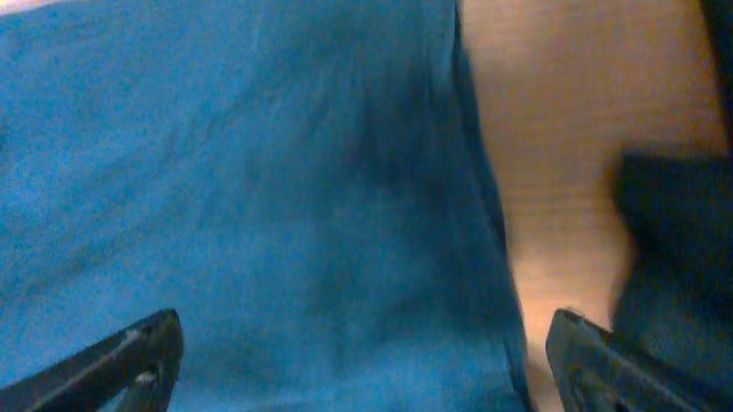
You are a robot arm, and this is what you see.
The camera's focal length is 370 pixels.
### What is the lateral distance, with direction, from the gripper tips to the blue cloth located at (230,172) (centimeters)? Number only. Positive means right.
-6.7

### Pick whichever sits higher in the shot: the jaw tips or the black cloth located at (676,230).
the black cloth located at (676,230)

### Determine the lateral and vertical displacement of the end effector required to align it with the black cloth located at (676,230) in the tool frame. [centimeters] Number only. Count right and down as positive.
+11.3, -0.7

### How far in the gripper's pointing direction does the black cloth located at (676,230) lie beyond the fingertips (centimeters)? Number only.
4.6

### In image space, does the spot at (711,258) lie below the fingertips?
no

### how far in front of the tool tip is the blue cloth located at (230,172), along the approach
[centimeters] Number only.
10.4

